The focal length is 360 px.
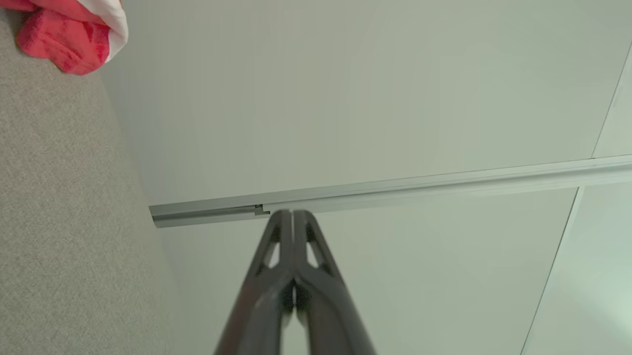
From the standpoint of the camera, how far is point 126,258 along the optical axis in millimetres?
336

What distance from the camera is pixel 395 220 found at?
0.682 meters

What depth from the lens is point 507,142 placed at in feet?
2.013

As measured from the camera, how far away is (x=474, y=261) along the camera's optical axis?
2.443 feet

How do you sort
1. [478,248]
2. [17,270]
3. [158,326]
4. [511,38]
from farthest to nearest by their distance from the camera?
[478,248], [511,38], [158,326], [17,270]

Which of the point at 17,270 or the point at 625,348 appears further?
the point at 625,348

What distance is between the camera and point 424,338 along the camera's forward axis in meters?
0.846

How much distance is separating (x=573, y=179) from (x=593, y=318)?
41.5 centimetres

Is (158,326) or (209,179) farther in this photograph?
(209,179)

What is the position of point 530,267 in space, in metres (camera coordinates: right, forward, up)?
(0.446, 0.768, -0.188)

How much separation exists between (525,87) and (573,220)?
320mm

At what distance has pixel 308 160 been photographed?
60.1 centimetres

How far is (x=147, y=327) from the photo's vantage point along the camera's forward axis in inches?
14.63

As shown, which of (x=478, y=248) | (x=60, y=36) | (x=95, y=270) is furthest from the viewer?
(x=478, y=248)

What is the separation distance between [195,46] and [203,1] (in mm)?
62

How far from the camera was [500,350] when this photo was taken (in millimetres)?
896

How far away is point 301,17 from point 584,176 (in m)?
0.573

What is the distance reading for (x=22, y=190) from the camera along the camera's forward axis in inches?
7.63

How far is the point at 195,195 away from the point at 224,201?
0.174 feet

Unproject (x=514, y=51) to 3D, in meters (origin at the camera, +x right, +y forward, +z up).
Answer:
(0.294, 0.538, 0.187)

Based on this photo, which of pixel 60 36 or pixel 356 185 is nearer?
pixel 60 36

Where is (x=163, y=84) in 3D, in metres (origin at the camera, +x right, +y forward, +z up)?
(-0.234, 0.538, 0.143)

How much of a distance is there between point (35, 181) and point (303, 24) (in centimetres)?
39.0
